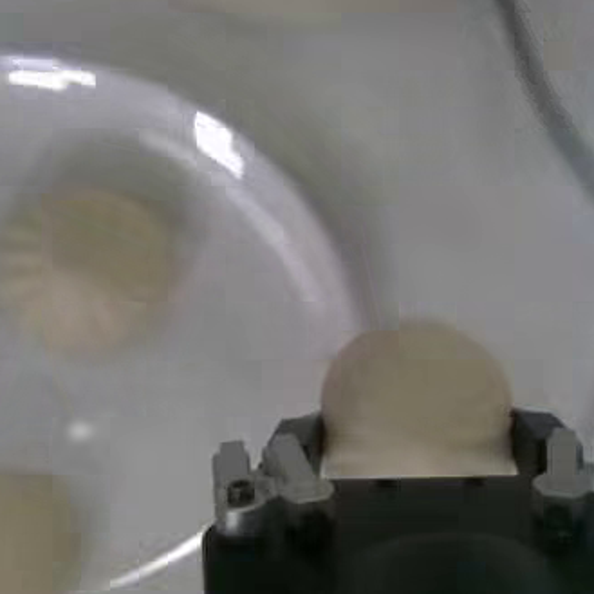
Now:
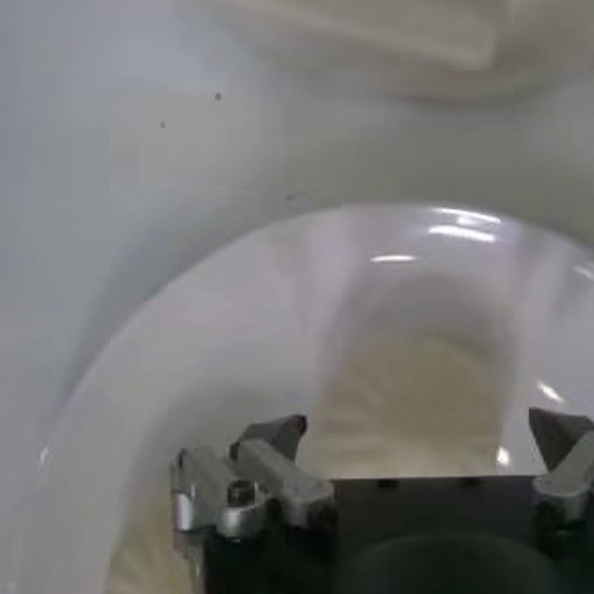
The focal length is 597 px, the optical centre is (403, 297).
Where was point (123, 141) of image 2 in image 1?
out of view
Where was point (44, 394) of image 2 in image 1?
out of view
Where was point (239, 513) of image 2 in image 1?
on the gripper
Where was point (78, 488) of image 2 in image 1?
out of view
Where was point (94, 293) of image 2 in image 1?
out of view
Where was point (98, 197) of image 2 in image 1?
out of view
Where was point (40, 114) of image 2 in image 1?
out of view
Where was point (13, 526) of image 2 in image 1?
out of view
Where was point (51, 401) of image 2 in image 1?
out of view
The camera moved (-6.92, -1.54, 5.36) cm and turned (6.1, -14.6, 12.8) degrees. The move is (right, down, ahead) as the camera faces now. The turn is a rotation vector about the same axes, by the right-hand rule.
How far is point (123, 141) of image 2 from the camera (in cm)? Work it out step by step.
Match in image 1: out of view, so can't triangulate
Depth ~ 28.2 cm
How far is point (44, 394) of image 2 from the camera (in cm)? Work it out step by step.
Match in image 1: out of view, so can't triangulate
Depth ~ 26.9 cm
